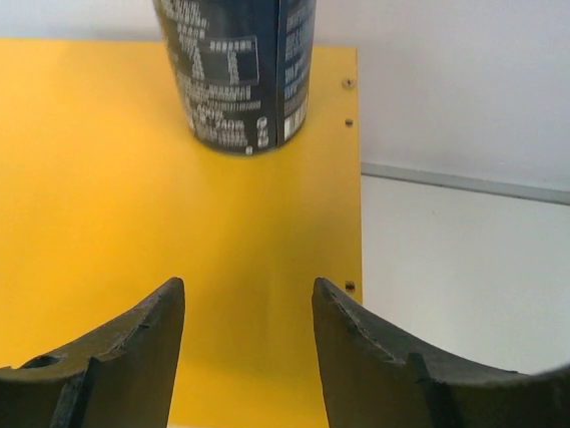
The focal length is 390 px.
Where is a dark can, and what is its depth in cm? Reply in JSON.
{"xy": [239, 52], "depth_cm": 15.9}
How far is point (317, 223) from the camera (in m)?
0.201
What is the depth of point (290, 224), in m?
0.202
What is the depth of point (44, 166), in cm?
22.6
